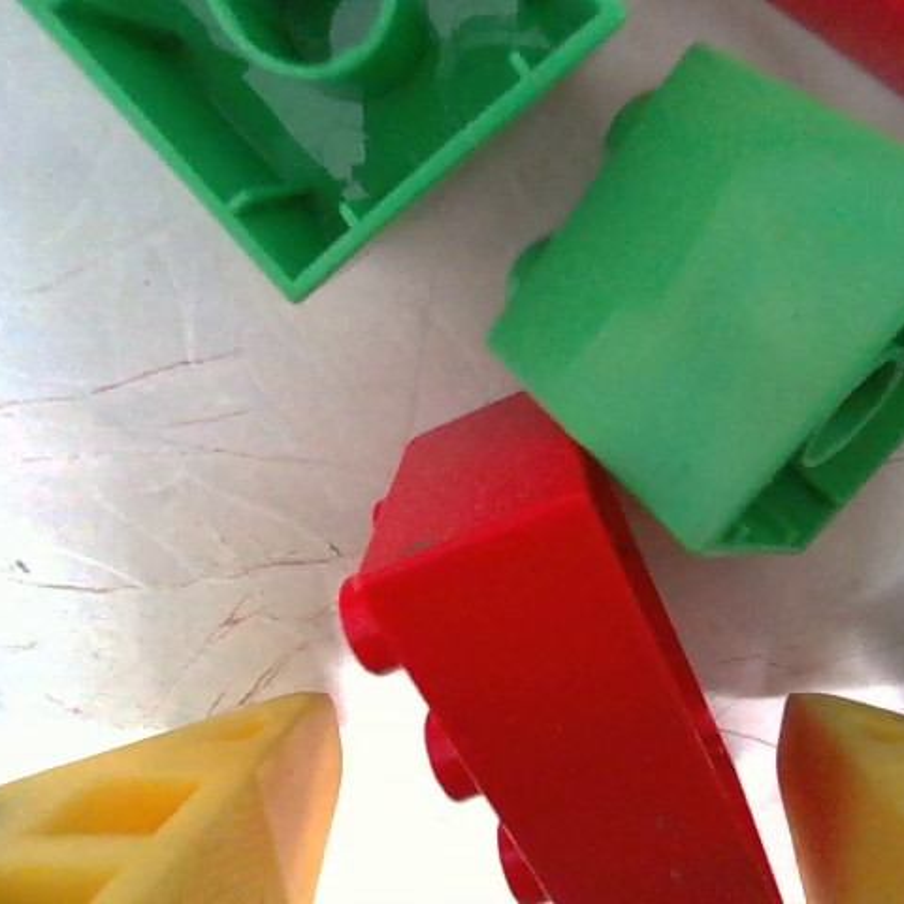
How far from the camera would you say the green brick at pixel (752, 358) is? Roughly is fine.
54 mm
If I want the fingers aimed exactly at the green brick at pixel (752, 358), how do I shift them without going forward? Roughly is fine.
14 mm to the right; 55 mm up
Sideways, where's the red brick at pixel (537, 650) compared to the fingertips? Roughly is fine.
2 mm to the left
Compute the up-down displacement of the red brick at pixel (537, 650) from the gripper's pointing axis in the end effector's frame. Roughly is fine.
32 mm up
How far is the red brick at pixel (537, 650) from me, looking through this camera? Roughly is fine.
59 mm
